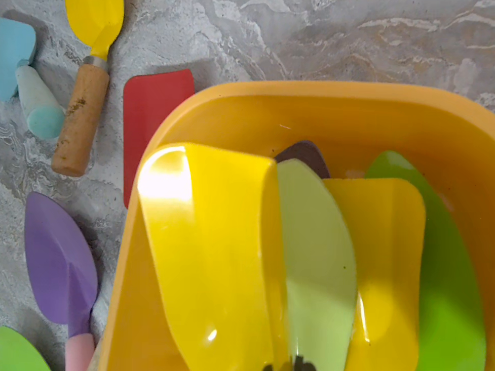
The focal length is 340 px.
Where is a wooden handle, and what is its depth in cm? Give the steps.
Pixel: (72, 152)
Opposite edges: (66, 175), (97, 66)
Span in pixels = sqrt((97 - 66)**2 + (175 - 66)**2) = 113 px
Real span ~ 8.2 cm
Depth = focal length * real span / span in pixels = 340 * 8.2 / 113 = 24.7 cm
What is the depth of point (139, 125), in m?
0.235
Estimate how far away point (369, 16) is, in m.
0.190
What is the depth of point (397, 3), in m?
0.184
